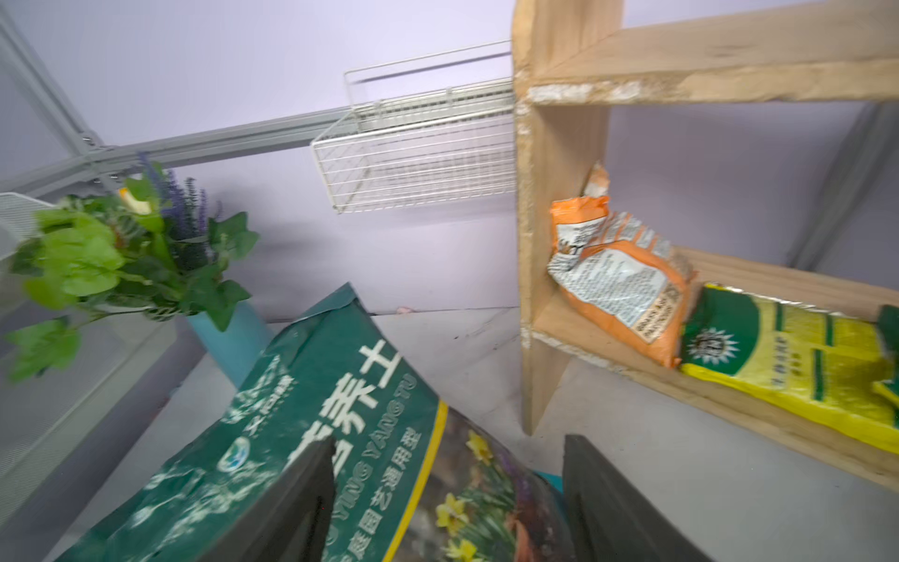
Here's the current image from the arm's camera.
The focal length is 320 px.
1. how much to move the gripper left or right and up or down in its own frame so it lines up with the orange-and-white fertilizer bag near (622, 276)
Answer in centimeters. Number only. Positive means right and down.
[16.2, 4.2]
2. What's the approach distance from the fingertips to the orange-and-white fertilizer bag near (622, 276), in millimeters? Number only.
199
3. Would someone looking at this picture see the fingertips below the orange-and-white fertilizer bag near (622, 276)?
yes
